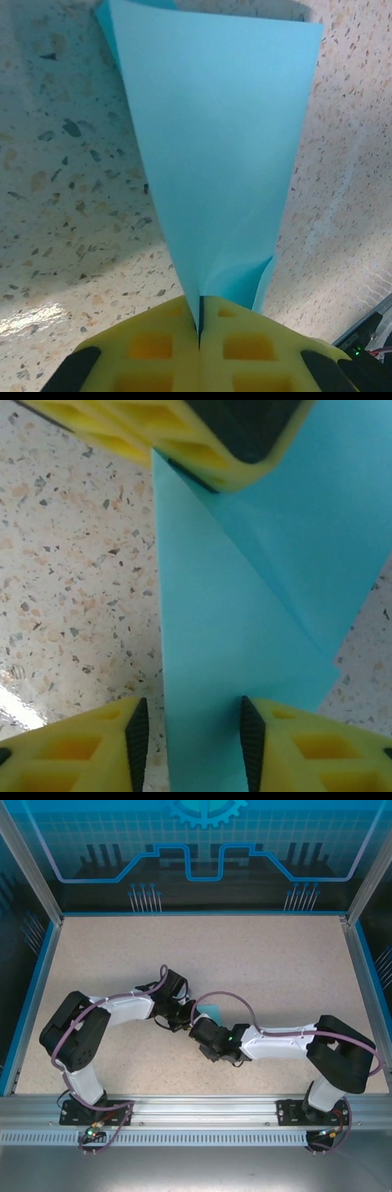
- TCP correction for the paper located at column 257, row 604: 0.020 meters right / 0.020 meters up
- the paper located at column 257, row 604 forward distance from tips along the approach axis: 0.027 meters
